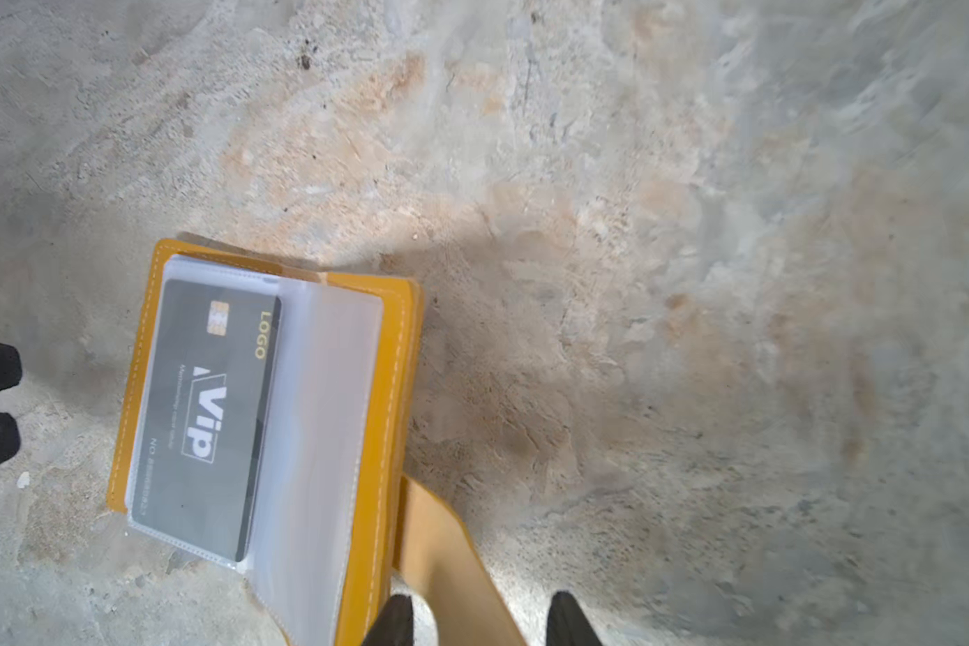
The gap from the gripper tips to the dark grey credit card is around 126 mm.
